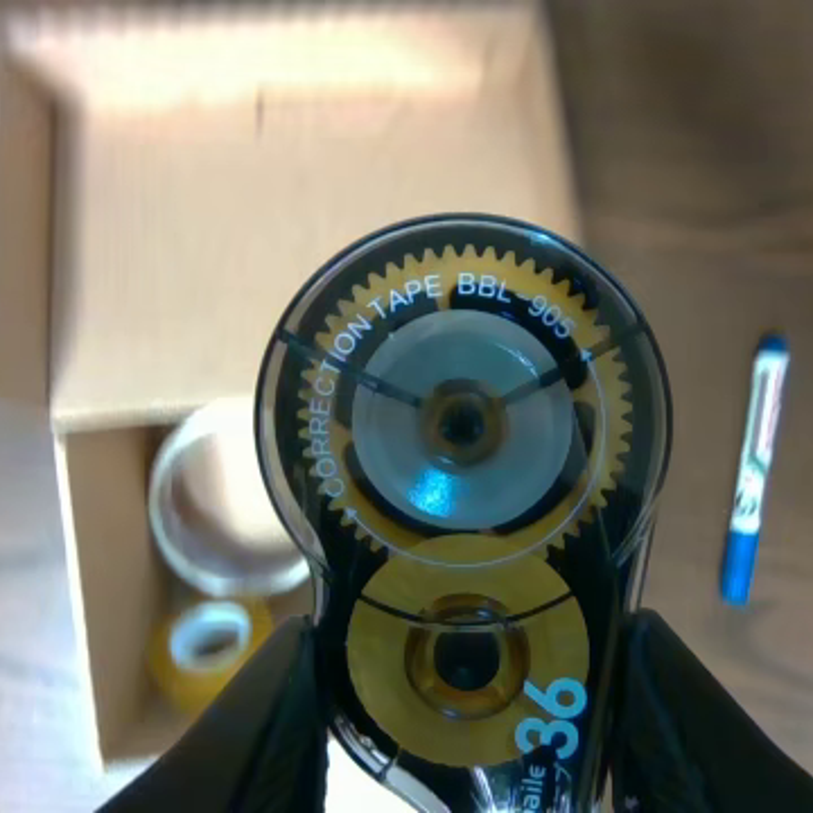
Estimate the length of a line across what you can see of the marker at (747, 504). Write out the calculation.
Actual span ~ 14.5 cm
Endpoints: (731, 604), (775, 334)
Apparent span = sqrt((775 - 731)**2 + (604 - 334)**2) = 274 px
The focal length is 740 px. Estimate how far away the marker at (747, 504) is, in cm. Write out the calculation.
Distance = focal length * actual span / apparent span = 740 * 14.5 / 274 = 39.2 cm
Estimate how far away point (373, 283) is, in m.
0.09
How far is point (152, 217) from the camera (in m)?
0.29
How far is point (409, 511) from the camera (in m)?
0.09
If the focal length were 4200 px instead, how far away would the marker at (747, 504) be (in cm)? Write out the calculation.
Distance = focal length * actual span / apparent span = 4200 * 14.5 / 274 = 222.3 cm
